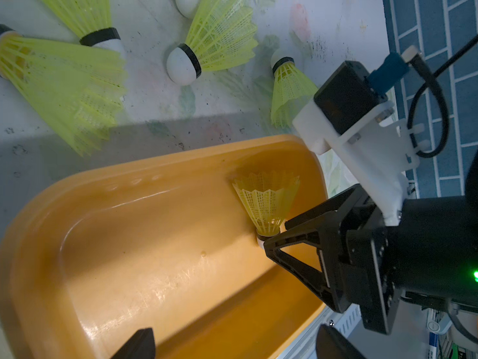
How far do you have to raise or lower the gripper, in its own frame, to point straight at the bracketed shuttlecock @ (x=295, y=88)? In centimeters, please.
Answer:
8.7cm up
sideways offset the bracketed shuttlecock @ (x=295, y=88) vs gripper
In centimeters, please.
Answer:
6.5cm right
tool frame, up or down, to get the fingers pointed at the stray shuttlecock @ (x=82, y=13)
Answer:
up
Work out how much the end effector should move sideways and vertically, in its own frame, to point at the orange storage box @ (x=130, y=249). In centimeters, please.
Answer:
8.5cm left, 2.1cm down
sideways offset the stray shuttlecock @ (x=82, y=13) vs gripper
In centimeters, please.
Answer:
9.7cm left
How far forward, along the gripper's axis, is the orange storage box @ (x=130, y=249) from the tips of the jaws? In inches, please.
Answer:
3.1in
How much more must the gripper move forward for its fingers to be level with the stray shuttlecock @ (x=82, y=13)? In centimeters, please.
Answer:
11.3cm
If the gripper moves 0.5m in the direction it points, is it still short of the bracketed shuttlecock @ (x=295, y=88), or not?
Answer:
nope
